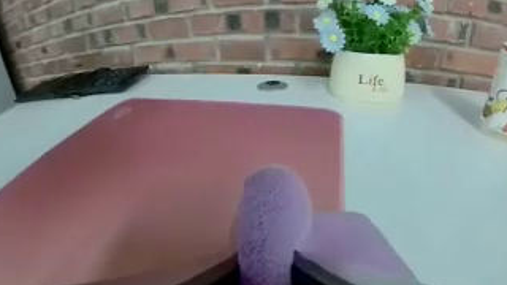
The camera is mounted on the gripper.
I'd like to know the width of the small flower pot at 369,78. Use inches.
2.7 inches, roughly.
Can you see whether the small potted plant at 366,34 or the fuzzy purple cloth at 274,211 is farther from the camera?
That's the small potted plant.
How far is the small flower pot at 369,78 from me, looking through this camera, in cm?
33.9 centimeters or so.
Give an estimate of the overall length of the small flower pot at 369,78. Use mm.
Probably 119 millimeters.
